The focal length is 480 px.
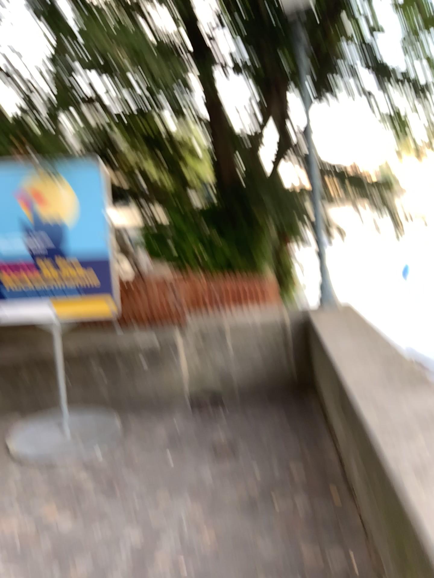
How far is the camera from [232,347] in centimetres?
456

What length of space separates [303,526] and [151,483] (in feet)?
3.54

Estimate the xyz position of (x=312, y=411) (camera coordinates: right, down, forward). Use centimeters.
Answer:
(78, 102, 400)

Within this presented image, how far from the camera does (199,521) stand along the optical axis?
2.66 meters

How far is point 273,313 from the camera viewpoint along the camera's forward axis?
4.53m

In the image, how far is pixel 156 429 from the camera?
13.2ft

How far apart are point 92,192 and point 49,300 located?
3.20 feet

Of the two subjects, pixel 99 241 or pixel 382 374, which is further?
pixel 99 241

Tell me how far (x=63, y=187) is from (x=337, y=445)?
9.32ft

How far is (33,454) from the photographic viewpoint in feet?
12.2

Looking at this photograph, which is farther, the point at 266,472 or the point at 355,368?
the point at 266,472

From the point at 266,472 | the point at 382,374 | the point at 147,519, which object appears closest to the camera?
the point at 382,374

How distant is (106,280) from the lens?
406cm

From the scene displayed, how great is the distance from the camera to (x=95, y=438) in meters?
3.94

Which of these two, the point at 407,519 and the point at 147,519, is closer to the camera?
the point at 407,519

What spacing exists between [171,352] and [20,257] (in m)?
1.59

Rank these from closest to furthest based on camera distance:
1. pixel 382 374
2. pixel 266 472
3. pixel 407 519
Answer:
1. pixel 407 519
2. pixel 382 374
3. pixel 266 472

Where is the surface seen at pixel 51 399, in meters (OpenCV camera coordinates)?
(-1.57, 1.06, 4.59)

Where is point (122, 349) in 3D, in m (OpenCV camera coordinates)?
(-0.91, 0.60, 4.60)

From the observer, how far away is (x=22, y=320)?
13.1 feet

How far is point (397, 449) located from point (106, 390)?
3.43 m

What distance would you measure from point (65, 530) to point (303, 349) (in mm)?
2502

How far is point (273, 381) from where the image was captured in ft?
15.0
